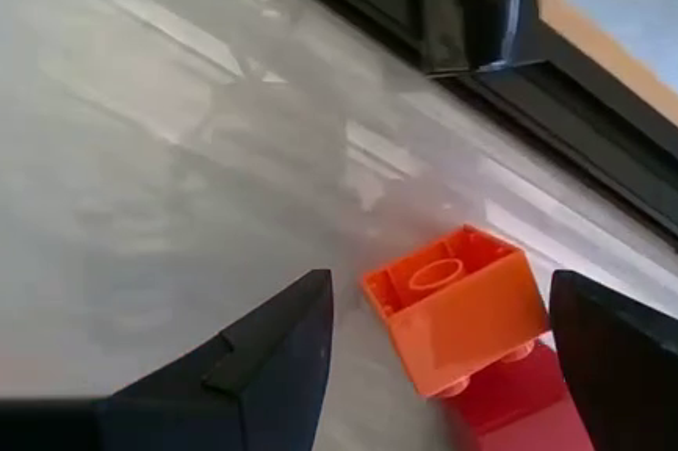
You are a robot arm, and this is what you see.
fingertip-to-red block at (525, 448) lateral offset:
right 2.0cm
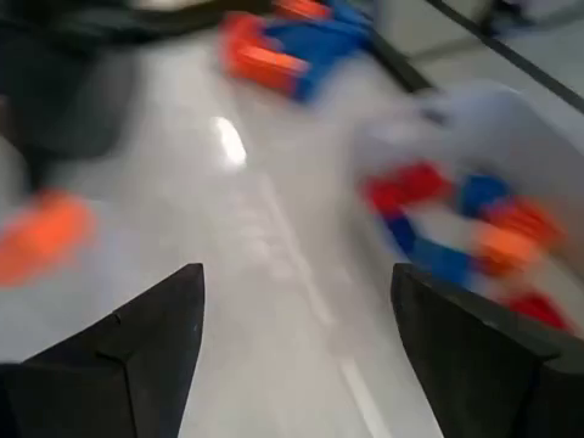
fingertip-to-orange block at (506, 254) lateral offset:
right 15.6cm
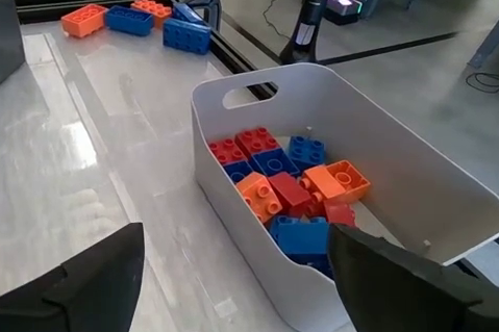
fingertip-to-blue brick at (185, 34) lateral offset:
left 3.1cm
